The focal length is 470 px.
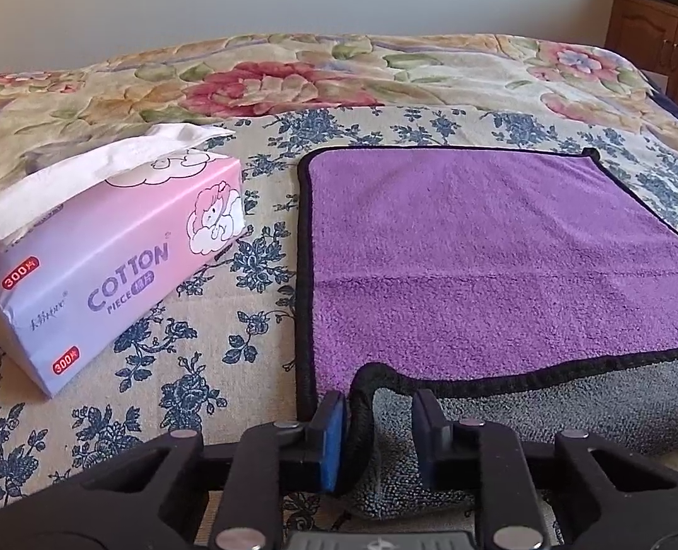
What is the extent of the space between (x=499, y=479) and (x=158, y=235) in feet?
0.648

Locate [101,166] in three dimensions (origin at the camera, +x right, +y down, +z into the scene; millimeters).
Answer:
(-107, -49, 187)

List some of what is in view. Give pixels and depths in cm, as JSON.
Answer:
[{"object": "blue-flowered bed cover", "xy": [504, 122], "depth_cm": 47.6}, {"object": "purple towel", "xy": [479, 248], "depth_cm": 27.9}]

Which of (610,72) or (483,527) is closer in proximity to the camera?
(483,527)

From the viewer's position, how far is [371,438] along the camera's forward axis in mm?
149

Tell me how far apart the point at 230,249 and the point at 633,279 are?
255mm

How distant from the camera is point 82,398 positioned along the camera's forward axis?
0.627ft

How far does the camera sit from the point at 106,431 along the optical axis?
0.582 ft

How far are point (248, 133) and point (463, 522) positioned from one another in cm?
39.3

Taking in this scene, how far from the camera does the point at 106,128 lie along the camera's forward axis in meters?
0.514

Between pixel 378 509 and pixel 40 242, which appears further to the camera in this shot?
pixel 40 242

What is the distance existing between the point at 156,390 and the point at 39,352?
0.188 feet

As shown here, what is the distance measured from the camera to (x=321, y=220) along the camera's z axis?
0.302 metres

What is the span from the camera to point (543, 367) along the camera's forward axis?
0.204 m

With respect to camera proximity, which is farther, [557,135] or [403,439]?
[557,135]

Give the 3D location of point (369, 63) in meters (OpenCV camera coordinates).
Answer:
(0.045, -0.350, 0.723)

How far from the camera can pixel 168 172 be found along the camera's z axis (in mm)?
228

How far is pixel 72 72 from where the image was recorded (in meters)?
0.726
